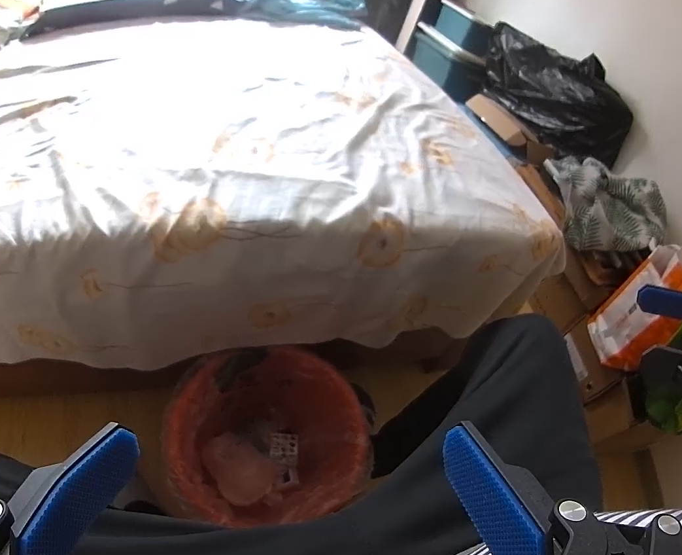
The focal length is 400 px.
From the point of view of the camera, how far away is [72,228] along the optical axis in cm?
37.6

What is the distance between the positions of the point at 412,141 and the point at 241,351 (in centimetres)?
46.2

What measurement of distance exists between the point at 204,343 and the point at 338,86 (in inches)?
22.43

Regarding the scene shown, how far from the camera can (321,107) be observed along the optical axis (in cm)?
67.9

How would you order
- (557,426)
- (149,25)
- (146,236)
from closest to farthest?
(557,426) → (146,236) → (149,25)

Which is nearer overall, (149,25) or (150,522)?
(150,522)

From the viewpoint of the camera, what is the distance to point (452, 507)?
28.4 cm

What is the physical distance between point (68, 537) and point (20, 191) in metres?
0.508

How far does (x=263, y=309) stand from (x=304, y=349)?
0.155 m

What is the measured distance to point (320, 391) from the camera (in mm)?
674

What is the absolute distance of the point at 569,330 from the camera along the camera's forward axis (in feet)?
3.719

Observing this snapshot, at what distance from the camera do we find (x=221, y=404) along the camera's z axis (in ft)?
2.077

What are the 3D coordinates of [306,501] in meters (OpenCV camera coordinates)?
(-0.041, 0.317, 0.511)

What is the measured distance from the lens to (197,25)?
2.955 ft

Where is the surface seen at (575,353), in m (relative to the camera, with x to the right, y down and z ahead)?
(0.742, 0.212, 1.089)

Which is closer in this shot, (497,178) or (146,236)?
(146,236)

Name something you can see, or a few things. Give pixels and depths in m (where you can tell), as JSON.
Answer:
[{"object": "orange-white package", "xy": [637, 309]}, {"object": "black bag", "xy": [553, 81], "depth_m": 1.291}, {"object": "large bed", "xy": [153, 167], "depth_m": 0.469}, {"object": "orange-red liner", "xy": [263, 436], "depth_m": 0.738}]

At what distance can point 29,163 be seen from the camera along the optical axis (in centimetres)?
42.8
